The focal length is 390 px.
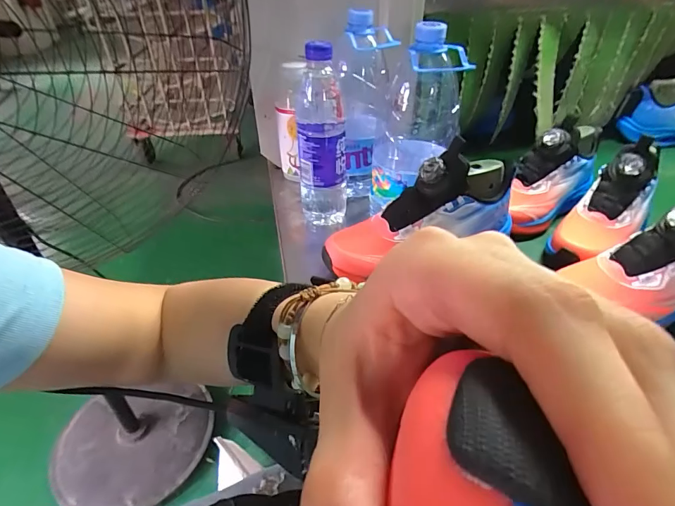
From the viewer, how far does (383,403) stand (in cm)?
10.2

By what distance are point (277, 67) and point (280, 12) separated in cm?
29.1

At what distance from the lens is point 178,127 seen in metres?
2.09

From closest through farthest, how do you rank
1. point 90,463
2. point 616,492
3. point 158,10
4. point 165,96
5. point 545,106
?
point 616,492 → point 545,106 → point 90,463 → point 158,10 → point 165,96

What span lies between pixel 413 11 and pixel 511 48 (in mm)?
179

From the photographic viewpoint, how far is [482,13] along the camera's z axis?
61.9 centimetres

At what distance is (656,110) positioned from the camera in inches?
29.67

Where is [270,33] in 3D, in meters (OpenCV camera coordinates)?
(-0.158, -0.517, 0.926)

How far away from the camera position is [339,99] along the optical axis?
1.595 ft

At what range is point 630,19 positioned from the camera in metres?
0.65

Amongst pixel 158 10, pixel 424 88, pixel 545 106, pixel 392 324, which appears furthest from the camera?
pixel 158 10

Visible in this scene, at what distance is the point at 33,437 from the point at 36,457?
0.04 metres

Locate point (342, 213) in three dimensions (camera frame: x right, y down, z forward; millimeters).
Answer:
(7, -56, 561)

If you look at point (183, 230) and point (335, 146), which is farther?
point (183, 230)

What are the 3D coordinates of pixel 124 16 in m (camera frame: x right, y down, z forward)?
(-0.955, -1.059, 1.762)

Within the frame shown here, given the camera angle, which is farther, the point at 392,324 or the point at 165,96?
the point at 165,96

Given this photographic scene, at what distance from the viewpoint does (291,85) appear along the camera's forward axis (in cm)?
59.7

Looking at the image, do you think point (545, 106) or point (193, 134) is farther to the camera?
point (193, 134)

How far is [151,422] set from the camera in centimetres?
105.0

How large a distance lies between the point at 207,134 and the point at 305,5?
1.59m

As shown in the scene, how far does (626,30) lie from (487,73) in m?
0.24

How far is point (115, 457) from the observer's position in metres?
0.98

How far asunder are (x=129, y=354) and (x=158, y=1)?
1.88 metres
